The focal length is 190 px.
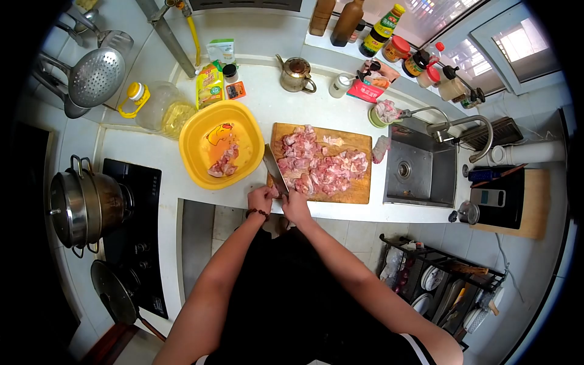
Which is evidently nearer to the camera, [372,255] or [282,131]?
[282,131]

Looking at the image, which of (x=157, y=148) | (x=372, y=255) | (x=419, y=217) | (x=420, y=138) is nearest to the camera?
(x=157, y=148)

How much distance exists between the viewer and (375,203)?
0.741 meters

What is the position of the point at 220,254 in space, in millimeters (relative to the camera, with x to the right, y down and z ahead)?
(-174, 175, 379)

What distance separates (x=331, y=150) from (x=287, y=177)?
0.631ft

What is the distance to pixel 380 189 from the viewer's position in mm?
738

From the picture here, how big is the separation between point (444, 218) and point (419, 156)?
1.405 feet

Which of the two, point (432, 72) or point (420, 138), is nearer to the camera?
point (432, 72)

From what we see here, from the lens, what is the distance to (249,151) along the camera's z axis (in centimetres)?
65.4

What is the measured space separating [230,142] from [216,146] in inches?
2.20

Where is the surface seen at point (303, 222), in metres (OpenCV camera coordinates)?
(0.019, 0.120, 0.504)

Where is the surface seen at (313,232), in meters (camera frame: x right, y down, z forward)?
(0.044, 0.143, 0.478)

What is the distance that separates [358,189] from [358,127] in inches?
10.16

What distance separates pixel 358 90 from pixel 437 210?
0.725 m

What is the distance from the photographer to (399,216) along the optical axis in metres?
0.735

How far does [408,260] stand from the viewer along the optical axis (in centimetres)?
119.7

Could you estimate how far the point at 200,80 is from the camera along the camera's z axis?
0.622m

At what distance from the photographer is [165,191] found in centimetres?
61.5

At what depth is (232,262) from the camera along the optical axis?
0.378m

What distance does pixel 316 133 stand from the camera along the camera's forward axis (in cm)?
67.0

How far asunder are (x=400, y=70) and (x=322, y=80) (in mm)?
337

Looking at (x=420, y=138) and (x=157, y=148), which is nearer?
(x=157, y=148)

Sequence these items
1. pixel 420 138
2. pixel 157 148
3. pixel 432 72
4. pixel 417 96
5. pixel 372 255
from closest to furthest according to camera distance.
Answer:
pixel 432 72 → pixel 157 148 → pixel 417 96 → pixel 420 138 → pixel 372 255
